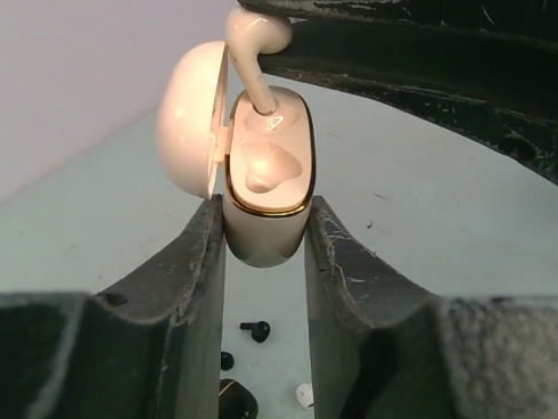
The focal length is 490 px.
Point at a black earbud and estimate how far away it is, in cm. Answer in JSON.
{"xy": [260, 327], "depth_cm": 42.9}
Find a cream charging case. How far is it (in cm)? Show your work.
Pixel: (263, 148)
Edges: (176, 66), (306, 222)
Size in pixels = √((306 - 176)² + (222 - 66)²) = 203 px
Real size ≈ 5.0 cm
Distance = focal length · real size / size in pixels = 490 · 5.0 / 203 = 12.1 cm
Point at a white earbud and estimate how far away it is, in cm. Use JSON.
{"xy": [256, 32], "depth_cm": 13.2}
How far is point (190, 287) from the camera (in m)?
0.081
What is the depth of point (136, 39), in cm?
76.9
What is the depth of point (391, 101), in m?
0.133
